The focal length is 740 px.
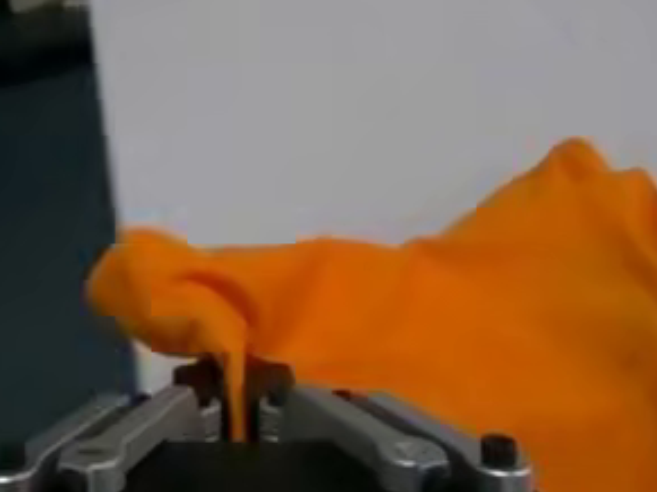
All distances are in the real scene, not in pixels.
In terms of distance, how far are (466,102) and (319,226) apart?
0.12 meters

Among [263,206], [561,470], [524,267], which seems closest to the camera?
[561,470]

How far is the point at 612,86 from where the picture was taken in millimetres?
419

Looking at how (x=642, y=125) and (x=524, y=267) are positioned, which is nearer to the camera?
(x=524, y=267)

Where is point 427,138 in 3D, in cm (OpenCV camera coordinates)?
(5.0, -5.7, 40.0)

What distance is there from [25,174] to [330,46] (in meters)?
1.26

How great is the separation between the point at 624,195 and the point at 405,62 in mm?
153

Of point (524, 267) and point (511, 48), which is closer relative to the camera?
point (524, 267)

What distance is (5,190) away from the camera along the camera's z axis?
150.1 centimetres

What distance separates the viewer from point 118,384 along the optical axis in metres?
1.23

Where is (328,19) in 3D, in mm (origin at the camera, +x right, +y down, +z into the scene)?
(-1, -145, 472)

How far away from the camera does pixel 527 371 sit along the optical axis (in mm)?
301

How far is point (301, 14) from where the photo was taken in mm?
477

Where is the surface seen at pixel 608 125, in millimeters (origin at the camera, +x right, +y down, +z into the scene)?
(139, -62, 402)

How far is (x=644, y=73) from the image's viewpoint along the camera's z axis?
425 mm

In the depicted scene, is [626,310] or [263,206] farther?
[263,206]

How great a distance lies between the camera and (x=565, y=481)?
29.0 cm

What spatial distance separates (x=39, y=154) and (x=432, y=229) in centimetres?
139.5

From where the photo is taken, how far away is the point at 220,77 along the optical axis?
0.44 metres

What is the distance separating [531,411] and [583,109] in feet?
0.60

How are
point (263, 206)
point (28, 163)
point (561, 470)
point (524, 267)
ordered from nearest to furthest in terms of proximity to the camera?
1. point (561, 470)
2. point (524, 267)
3. point (263, 206)
4. point (28, 163)

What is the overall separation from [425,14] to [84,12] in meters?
1.40

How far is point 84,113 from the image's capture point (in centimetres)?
163.9
